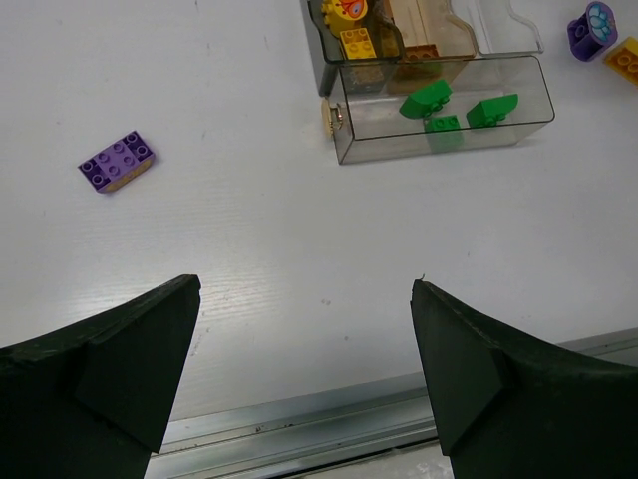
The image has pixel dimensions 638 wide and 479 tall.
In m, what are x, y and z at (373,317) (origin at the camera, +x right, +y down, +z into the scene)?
(0.054, 0.075, 0.393)

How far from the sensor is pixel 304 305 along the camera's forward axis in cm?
38.5

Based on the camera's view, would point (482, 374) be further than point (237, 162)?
No

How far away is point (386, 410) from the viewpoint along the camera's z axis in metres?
0.382

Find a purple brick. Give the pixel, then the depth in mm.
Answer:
[117, 161], 367 mm

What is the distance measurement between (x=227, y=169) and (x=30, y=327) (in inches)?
9.04

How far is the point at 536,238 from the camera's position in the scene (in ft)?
1.439

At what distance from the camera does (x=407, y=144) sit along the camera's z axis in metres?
0.396

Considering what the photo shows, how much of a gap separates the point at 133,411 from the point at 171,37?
0.433 meters

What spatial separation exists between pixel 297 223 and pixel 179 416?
0.210 m

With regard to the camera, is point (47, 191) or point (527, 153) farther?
point (527, 153)

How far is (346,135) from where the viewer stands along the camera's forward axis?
377 mm

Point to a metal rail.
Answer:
[329,424]

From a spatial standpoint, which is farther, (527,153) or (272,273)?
(527,153)

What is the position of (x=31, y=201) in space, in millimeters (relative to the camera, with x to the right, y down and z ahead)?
(-271, -40, 365)

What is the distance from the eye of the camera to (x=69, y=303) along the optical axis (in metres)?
0.353

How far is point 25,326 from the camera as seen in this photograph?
344 millimetres

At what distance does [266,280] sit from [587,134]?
0.431m

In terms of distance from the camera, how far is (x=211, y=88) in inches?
16.39
